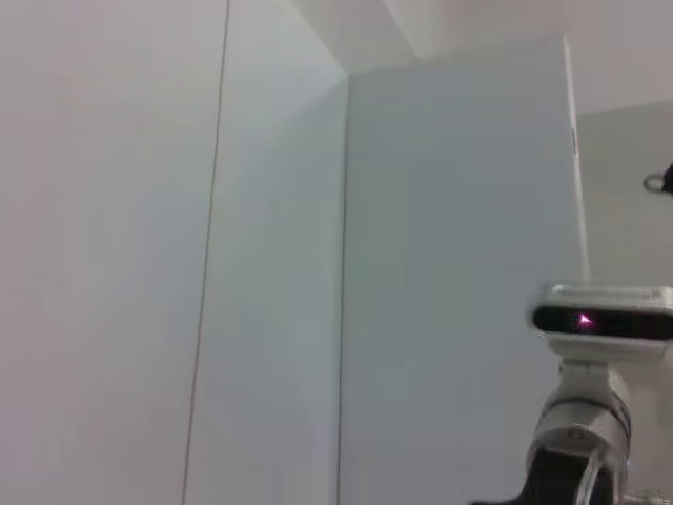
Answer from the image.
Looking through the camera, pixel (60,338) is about 54 cm away.
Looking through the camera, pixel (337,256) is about 108 cm away.
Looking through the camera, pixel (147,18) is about 68 cm away.
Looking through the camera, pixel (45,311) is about 53 cm away.
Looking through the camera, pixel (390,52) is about 163 cm away.
